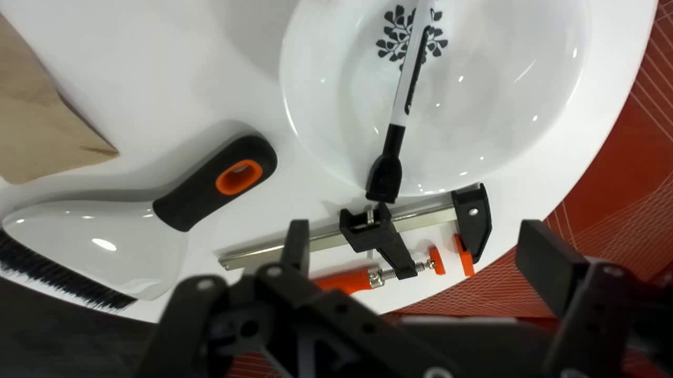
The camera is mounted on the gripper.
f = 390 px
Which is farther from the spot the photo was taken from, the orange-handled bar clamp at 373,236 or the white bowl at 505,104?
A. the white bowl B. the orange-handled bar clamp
B. the orange-handled bar clamp
